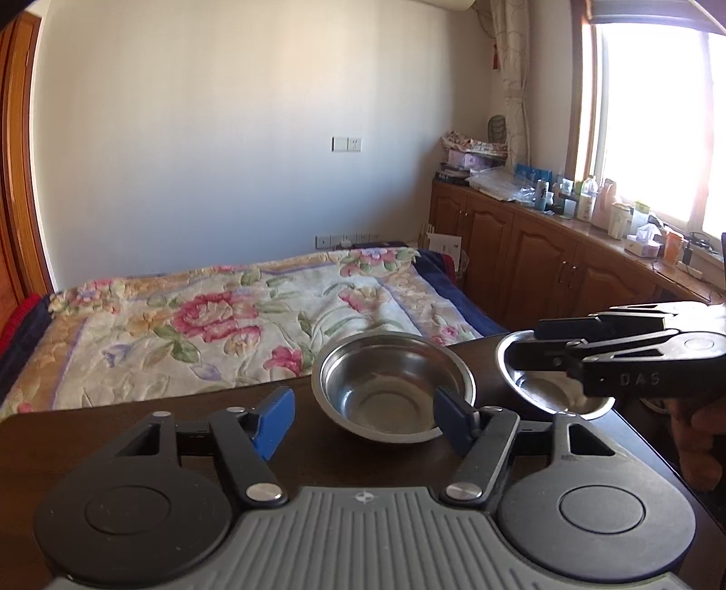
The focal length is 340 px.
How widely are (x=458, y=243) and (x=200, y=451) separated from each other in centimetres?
192.4

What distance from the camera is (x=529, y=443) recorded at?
3.39 inches

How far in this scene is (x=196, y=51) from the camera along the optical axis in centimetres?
118.7

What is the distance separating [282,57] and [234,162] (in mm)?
645

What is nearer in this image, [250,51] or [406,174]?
[250,51]

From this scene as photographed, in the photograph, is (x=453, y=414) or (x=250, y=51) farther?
(x=250, y=51)

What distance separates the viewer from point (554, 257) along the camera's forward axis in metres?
1.251

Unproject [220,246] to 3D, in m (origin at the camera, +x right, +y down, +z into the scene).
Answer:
(-0.834, -0.399, 1.780)

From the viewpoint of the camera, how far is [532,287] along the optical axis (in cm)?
140.1

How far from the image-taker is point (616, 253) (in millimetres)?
960

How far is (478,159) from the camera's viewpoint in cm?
174.0

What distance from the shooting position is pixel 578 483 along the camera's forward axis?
0.183 feet

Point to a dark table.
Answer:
(68, 437)

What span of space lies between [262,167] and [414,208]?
38.22 inches

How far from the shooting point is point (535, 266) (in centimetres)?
136.0

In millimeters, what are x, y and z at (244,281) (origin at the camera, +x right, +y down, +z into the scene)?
(-412, -118, 1089)

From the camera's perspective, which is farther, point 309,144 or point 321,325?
point 309,144

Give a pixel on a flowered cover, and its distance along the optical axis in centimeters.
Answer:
(227, 318), 89.0 centimeters

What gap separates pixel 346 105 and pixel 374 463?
189.5 centimetres
